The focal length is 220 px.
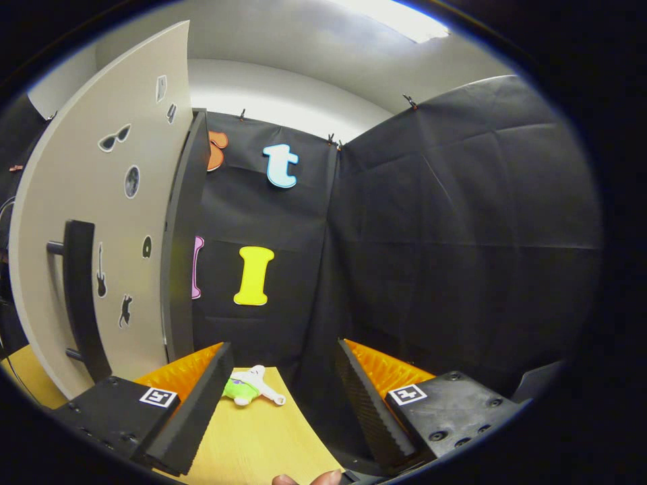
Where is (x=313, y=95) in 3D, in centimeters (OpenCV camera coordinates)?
(-0.7, -109.5, 112.0)

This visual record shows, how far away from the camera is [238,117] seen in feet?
2.895

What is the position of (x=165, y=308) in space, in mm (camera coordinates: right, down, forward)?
(-311, 154, 329)

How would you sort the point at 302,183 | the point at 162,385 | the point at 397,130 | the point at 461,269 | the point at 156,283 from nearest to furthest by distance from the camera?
the point at 162,385 → the point at 156,283 → the point at 461,269 → the point at 397,130 → the point at 302,183

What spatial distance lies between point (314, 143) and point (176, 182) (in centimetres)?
97.2

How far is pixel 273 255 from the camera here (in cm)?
100.4

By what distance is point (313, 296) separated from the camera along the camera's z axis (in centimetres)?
113.7

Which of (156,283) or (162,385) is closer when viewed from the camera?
(162,385)

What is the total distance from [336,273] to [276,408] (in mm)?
739

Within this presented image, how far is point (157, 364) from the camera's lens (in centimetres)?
25.1

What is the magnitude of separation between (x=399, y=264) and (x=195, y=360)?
2.422ft

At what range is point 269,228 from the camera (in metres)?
0.988

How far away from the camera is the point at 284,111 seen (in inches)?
40.80

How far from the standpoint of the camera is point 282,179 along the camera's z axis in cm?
101.1

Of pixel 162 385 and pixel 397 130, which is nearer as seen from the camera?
pixel 162 385

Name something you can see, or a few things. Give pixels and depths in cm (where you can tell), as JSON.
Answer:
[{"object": "small green-and-white toy", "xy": [248, 390], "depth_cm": 48.5}, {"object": "wooden worktop", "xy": [253, 444]}, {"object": "black cloth wall", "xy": [455, 236], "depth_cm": 57.8}, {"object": "door", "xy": [111, 222]}]

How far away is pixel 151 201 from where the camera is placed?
25.2cm

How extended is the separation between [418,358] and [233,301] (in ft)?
2.681
